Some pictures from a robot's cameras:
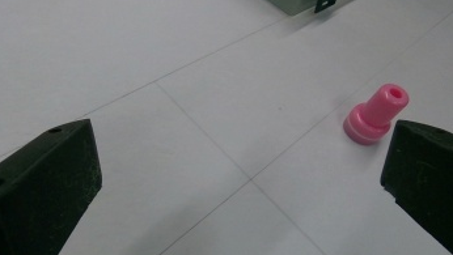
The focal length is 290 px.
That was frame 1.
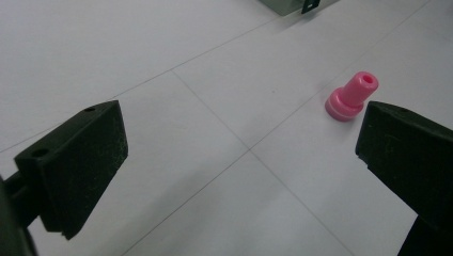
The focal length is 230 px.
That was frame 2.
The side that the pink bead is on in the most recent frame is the right.
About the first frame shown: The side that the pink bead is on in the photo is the right.
